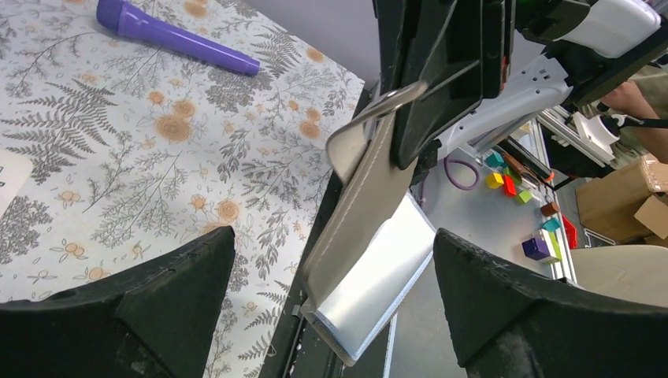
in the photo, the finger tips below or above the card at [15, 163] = Below.
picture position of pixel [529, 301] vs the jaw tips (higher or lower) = Lower.
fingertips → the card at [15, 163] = 396 mm.
